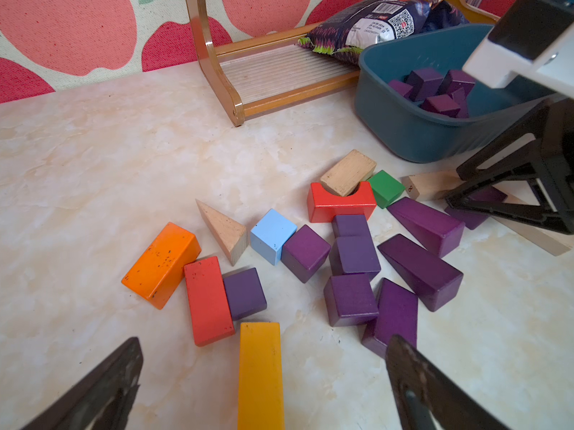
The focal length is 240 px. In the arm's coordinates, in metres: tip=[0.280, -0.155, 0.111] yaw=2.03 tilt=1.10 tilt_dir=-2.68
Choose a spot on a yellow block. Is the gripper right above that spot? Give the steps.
Yellow block: pixel (261, 391)
Where the gripper would land: (263, 368)
Error right in the image ≈ -0.001 m
Error up in the image ≈ -0.013 m
Image right, in the arm's axes = (cos(yaw), sin(yaw)) = (cos(2.03), sin(2.03)) = (-0.443, 0.896)
Image up, in the arm's axes = (-sin(yaw), cos(yaw)) = (-0.896, -0.443)
Move = error right · image right + error up · image up = -0.001 · (-0.443, 0.896) + (-0.013) · (-0.896, -0.443) = (0.012, 0.005) m
Goal = tip + move = (0.280, -0.155) + (0.012, 0.005) = (0.292, -0.150) m
Distance to move = √(0.012² + 0.005²) = 0.013 m
Lined up (within 0.02 m)? 0.013 < 0.02, so yes
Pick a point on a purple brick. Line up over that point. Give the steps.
Purple brick: pixel (433, 280)
Where the gripper would land: (263, 368)
Error right in the image ≈ 0.137 m
Error up in the image ≈ 0.055 m
Image right, in the arm's axes = (cos(yaw), sin(yaw)) = (cos(2.03), sin(2.03)) = (-0.443, 0.896)
Image up, in the arm's axes = (-sin(yaw), cos(yaw)) = (-0.896, -0.443)
Move = error right · image right + error up · image up = 0.137 · (-0.443, 0.896) + 0.055 · (-0.896, -0.443) = (-0.110, 0.098) m
Goal = tip + move = (0.280, -0.155) + (-0.110, 0.098) = (0.170, -0.057) m
Distance to move = √((-0.110)² + 0.098²) = 0.147 m
Already lined up (within 0.02 m)? 0.147 ≥ 0.02, so no
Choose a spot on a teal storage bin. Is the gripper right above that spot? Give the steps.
Teal storage bin: pixel (424, 136)
Where the gripper would land: (263, 368)
Error right in the image ≈ 0.171 m
Error up in the image ≈ 0.190 m
Image right, in the arm's axes = (cos(yaw), sin(yaw)) = (cos(2.03), sin(2.03)) = (-0.443, 0.896)
Image up, in the arm's axes = (-sin(yaw), cos(yaw)) = (-0.896, -0.443)
Move = error right · image right + error up · image up = 0.171 · (-0.443, 0.896) + 0.190 · (-0.896, -0.443) = (-0.246, 0.069) m
Goal = tip + move = (0.280, -0.155) + (-0.246, 0.069) = (0.034, -0.086) m
Distance to move = √((-0.246)² + 0.069²) = 0.255 m
Lined up (within 0.02 m)? 0.255 ≥ 0.02, so no
